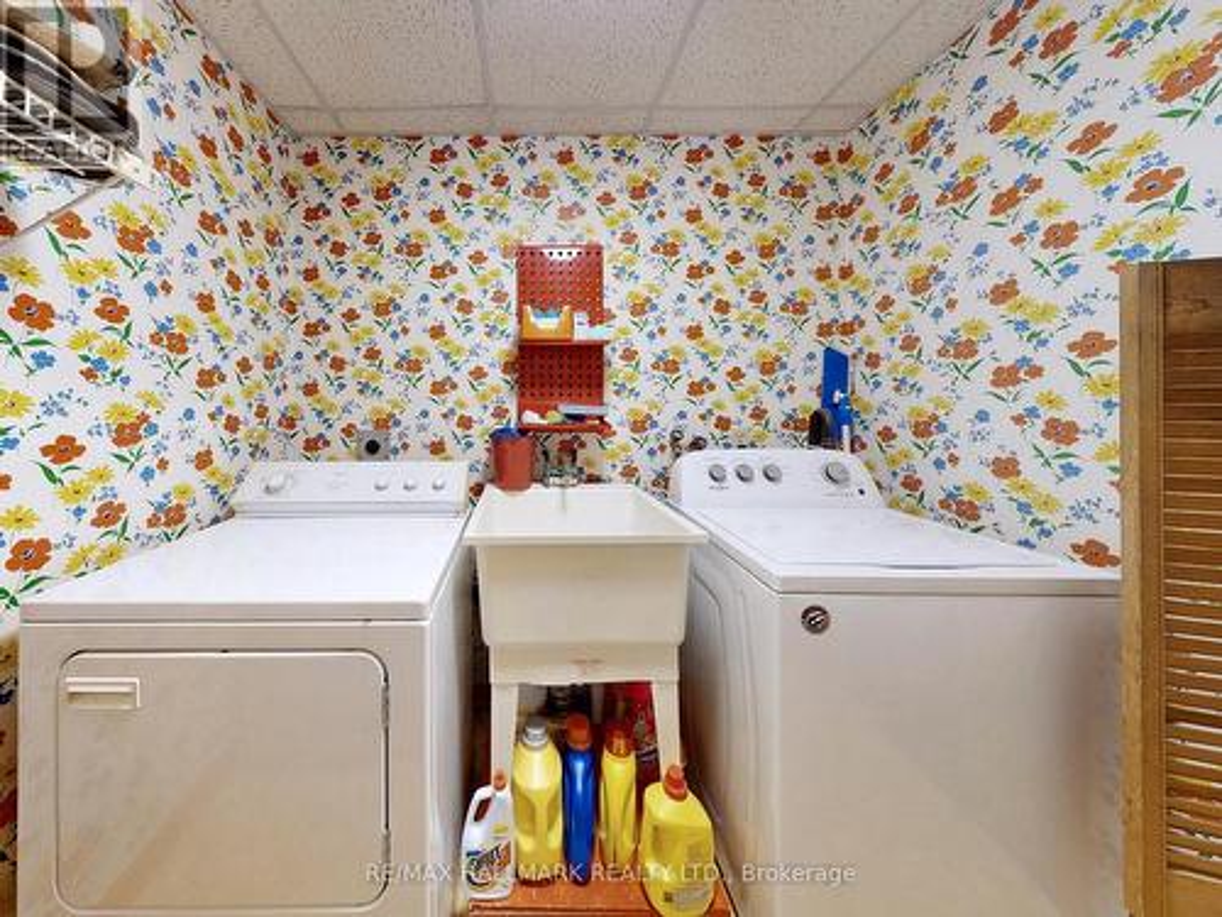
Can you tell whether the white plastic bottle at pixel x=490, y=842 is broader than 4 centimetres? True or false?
true
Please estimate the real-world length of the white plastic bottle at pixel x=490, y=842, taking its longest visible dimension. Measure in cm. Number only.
23.0
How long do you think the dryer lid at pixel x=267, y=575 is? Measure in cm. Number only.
71.9
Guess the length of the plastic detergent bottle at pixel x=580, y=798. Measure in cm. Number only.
32.8
